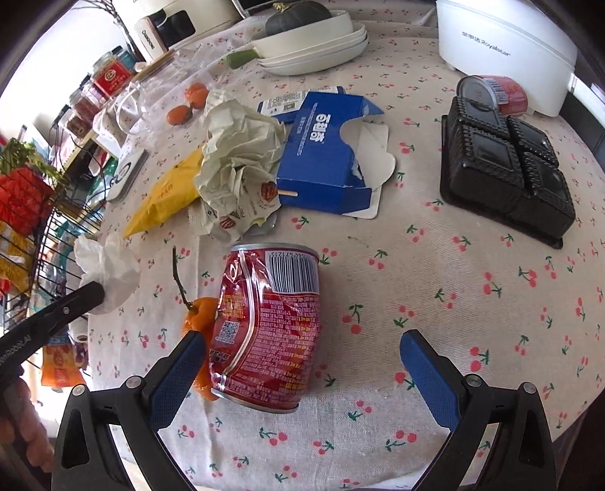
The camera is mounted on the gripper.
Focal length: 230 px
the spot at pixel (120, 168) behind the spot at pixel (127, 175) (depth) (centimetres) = 4
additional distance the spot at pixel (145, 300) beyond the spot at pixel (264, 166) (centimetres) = 3
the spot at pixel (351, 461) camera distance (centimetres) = 10
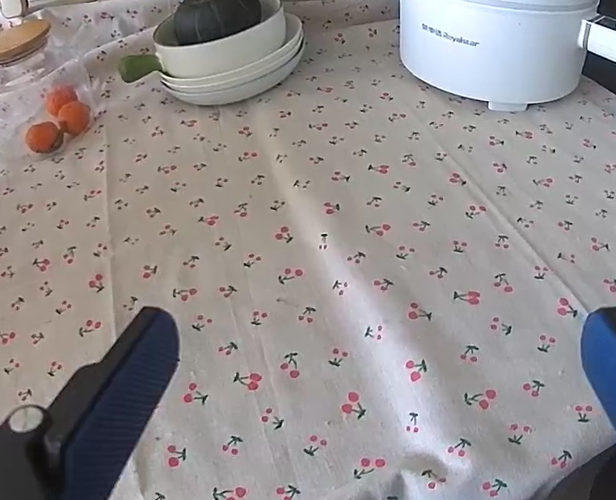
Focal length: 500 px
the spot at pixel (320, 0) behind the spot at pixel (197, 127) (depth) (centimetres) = 11
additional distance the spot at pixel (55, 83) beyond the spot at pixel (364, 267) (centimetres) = 20
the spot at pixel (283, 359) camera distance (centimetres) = 31
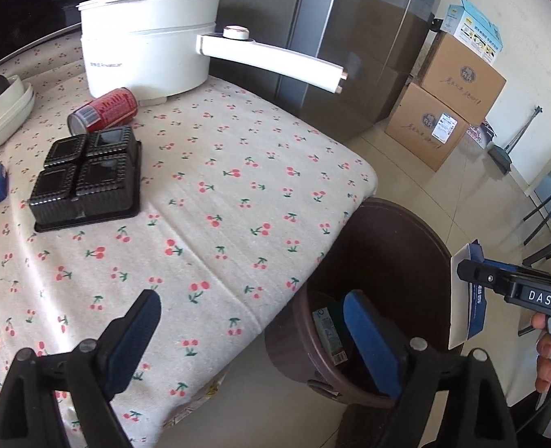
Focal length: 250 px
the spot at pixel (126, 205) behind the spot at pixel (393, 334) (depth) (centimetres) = 11
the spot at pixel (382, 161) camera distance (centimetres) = 89
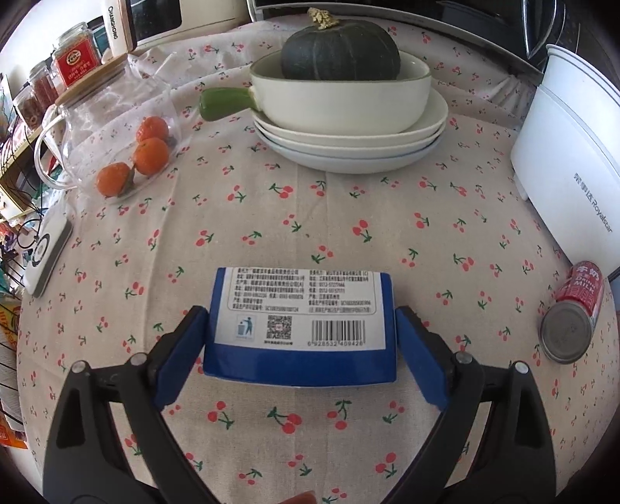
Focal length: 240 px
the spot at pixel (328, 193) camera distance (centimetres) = 17
